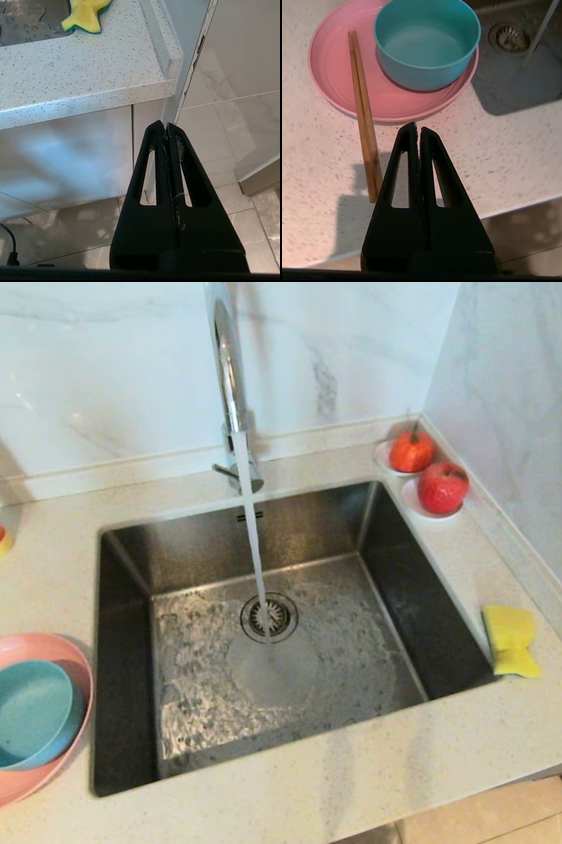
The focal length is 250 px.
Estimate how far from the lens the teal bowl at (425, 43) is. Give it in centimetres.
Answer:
31.7
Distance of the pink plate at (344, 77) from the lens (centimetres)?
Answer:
29.3
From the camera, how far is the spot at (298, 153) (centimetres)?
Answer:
26.2
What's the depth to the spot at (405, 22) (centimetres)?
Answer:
32.0
